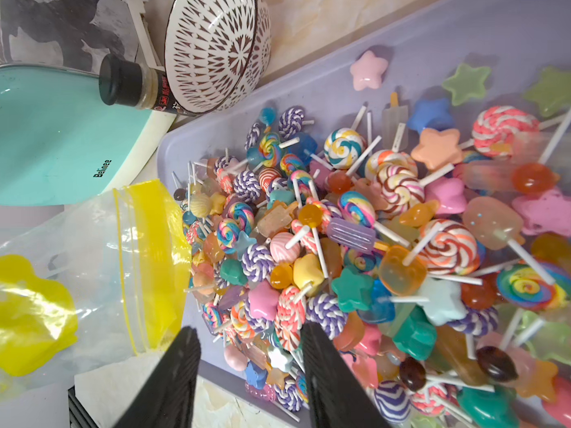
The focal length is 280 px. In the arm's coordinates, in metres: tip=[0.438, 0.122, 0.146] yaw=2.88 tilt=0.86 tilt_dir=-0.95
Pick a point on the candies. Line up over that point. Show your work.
Candies: pixel (376, 245)
Where the gripper would land: (353, 283)
Gap right in the image ≈ 0.010 m
Gap up in the image ≈ 0.020 m
Image right, in the arm's axes = (cos(yaw), sin(yaw)) = (cos(2.88), sin(2.88)) = (-0.966, 0.259)
Image up, in the arm's axes = (-sin(yaw), cos(yaw)) = (-0.259, -0.966)
Move = gap right × image right + gap up × image up = 0.010 × (-0.966, 0.259) + 0.020 × (-0.259, -0.966) = (-0.015, -0.017) m
New position = tip + move = (0.438, 0.122) + (-0.015, -0.017) = (0.423, 0.105) m
Distance to move = √((-0.015)² + (-0.017)²) = 0.023 m
Lined up to begin with (within 0.02 m)? 0.023 ≥ 0.02, so no
